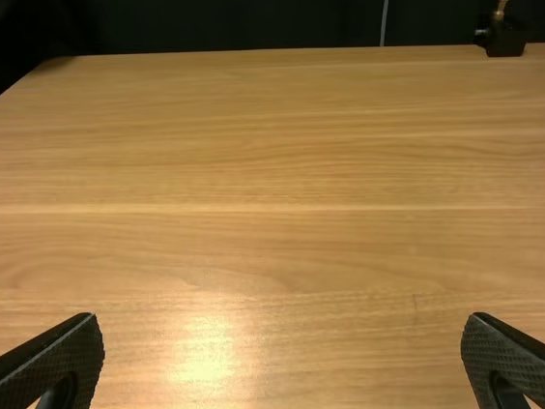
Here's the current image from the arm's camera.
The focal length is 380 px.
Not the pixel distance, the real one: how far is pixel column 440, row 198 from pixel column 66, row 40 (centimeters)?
63.2 cm
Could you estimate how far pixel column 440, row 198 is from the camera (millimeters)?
311 mm
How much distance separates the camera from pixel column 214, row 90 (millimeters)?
483 mm
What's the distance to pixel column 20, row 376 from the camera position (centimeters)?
6.2 cm
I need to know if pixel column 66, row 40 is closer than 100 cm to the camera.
yes
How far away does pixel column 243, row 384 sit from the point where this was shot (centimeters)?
20.8 cm
